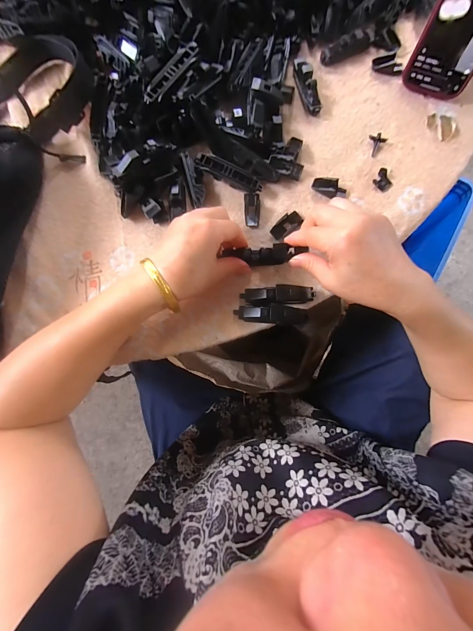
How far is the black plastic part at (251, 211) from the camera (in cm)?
30.9
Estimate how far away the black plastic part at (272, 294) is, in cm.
29.1
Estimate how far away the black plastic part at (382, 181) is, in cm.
31.6
